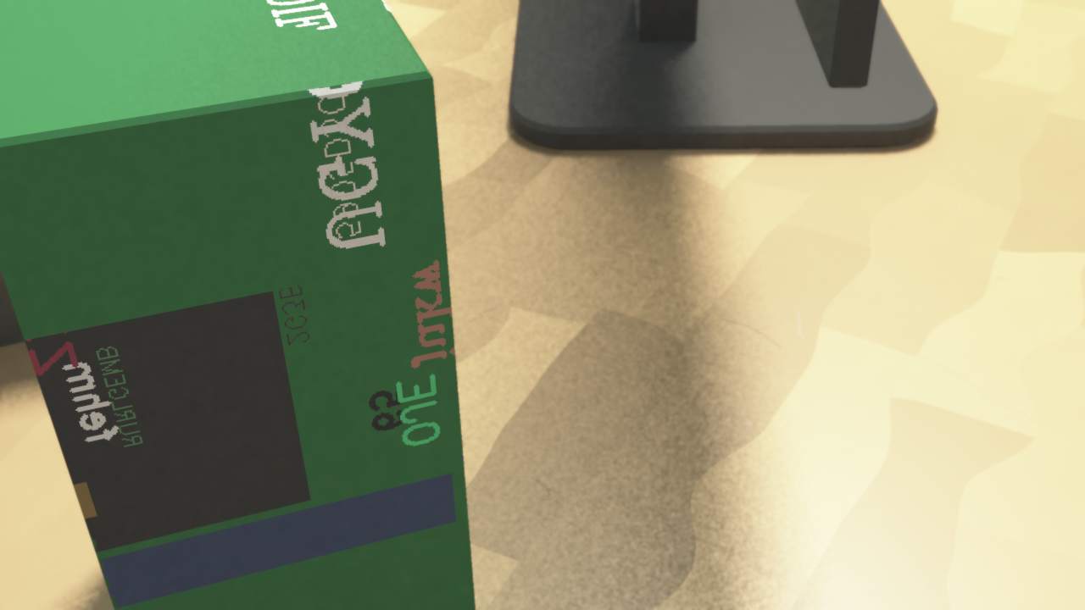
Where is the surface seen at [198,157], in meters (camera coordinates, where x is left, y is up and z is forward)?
(0.046, 0.020, 0.164)

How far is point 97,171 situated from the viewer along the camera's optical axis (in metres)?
0.161

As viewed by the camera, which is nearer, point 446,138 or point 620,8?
point 446,138

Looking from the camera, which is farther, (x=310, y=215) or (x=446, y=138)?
(x=446, y=138)

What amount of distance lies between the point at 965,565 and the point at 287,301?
19.1cm

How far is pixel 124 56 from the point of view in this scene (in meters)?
0.176

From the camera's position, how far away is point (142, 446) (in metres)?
0.187

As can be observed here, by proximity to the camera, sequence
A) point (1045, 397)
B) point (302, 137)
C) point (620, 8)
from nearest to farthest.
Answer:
1. point (302, 137)
2. point (1045, 397)
3. point (620, 8)

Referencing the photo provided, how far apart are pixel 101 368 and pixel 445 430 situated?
0.186 feet

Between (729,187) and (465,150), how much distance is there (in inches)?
4.08

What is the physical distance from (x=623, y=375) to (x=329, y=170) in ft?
0.645

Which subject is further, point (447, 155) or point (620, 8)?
point (620, 8)

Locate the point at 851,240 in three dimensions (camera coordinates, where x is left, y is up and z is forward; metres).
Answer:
(-0.105, 0.022, 0.414)

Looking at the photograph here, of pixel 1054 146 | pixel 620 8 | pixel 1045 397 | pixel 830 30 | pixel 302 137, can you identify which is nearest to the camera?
pixel 302 137

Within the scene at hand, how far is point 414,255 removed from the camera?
7.25 inches

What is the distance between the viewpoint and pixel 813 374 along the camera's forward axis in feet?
1.165

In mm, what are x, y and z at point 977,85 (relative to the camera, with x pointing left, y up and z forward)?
(-183, 92, 511)

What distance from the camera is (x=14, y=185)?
158 mm

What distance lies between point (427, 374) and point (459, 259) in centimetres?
21.4

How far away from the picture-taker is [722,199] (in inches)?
17.27

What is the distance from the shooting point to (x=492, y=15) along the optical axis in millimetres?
586

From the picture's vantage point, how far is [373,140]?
171 millimetres

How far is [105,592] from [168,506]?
0.374 feet
